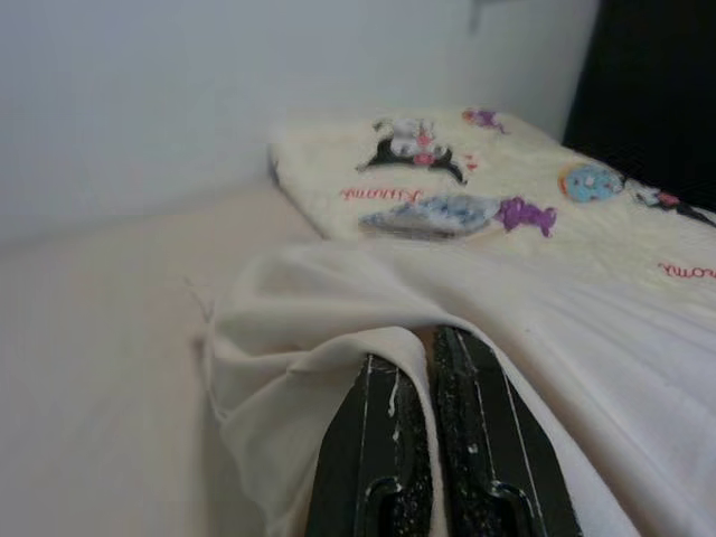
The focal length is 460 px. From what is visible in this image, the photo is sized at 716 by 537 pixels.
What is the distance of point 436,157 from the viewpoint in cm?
88.9

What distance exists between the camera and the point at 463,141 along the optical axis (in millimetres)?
940

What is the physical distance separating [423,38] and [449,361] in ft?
3.230

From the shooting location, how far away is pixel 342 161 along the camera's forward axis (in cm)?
86.5

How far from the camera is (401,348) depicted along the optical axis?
97mm

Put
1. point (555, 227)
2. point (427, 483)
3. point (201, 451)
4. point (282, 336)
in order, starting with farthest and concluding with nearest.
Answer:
point (555, 227) → point (201, 451) → point (282, 336) → point (427, 483)

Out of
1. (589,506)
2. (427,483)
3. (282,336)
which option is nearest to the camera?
(427,483)

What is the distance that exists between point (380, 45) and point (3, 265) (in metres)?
0.749

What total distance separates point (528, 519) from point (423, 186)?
0.779 metres

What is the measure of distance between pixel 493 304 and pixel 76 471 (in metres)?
0.473

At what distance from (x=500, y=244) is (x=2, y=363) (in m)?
0.663

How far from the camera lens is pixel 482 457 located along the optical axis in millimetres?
69

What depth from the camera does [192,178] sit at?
32.55 inches

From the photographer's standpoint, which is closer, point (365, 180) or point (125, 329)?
point (125, 329)

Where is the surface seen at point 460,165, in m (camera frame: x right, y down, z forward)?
(0.186, -0.200, 0.872)

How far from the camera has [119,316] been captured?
0.601m

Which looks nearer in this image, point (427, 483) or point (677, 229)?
point (427, 483)

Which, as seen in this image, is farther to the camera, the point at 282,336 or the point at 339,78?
the point at 339,78

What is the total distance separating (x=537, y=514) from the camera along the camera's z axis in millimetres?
61

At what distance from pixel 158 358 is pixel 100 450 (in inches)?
4.75

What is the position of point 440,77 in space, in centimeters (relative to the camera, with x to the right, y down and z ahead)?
(17.1, -42.5, 100.6)

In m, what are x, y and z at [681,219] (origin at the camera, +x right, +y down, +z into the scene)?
(0.525, -0.082, 0.747)

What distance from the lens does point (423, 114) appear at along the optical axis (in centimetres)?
100.8
